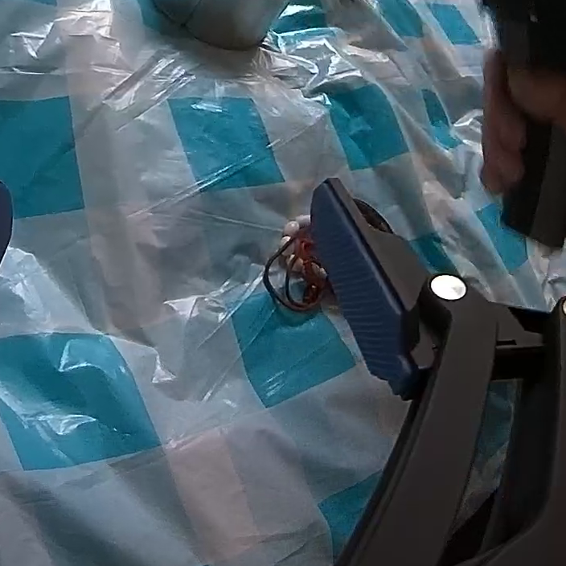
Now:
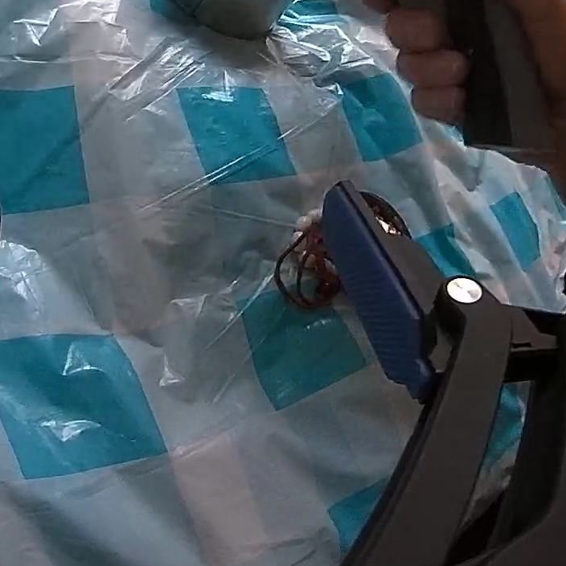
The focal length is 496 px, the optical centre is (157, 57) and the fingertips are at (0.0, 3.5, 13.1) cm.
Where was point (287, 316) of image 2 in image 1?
[276, 317]
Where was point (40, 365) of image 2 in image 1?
[37, 362]
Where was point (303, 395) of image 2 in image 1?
[292, 393]
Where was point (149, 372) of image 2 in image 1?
[142, 370]
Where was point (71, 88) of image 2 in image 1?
[67, 98]
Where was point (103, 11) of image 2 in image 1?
[97, 25]
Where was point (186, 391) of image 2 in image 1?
[177, 389]
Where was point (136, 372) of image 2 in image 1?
[129, 369]
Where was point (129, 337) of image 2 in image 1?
[122, 336]
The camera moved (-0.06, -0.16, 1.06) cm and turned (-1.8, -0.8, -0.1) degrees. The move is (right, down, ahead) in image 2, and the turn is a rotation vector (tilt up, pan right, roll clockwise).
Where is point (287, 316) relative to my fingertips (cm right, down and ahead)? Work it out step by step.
Same point in image 1: (276, 317)
Lens distortion: noticeable, but triangulation still works here
Without the rotation = (276, 317) rotated by (1.8, 0.8, 0.1) degrees = (281, 299)
Parallax in y = 299 - 316 = -17 px
Pixels from centre = 299 - 57 = 242 px
Depth = (focal length · move down - pixels from centre · move ahead) / parallax = (496 · (-0.16) - 242 · 1.06) / (-17) = (-79.36 - 256.52) / (-17) = -335.88 / (-17) = 19.8 cm
Right of the camera ≈ 5.9 cm
Down from the camera ≈ 11.7 cm
From the fingertips = (right, down, depth) - fingertips = (5.9, 11.7, 19.8) - (0.0, 3.5, 13.1) = (5.9, 8.2, 6.7) cm
If I closed now, would that point be between the fingertips? no
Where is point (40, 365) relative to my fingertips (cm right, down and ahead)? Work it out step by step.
Same point in image 1: (37, 362)
Lens distortion: noticeable, but triangulation still works here
Without the rotation = (37, 362) rotated by (1.8, 0.8, 0.1) degrees = (46, 340)
Parallax in y = 340 - 365 = -25 px
Pixels from centre = 340 - 57 = 283 px
Depth = (focal length · move down - pixels from centre · move ahead) / parallax = (496 · (-0.16) - 283 · 1.06) / (-25) = (-79.36 - 299.98) / (-25) = -379.34 / (-25) = 15.2 cm
Right of the camera ≈ -4.3 cm
Down from the camera ≈ 11.2 cm
From the fingertips = (right, down, depth) - fingertips = (-4.3, 11.2, 15.2) - (0.0, 3.5, 13.1) = (-4.3, 7.7, 2.1) cm
If I closed now, would that point be between the fingertips? no
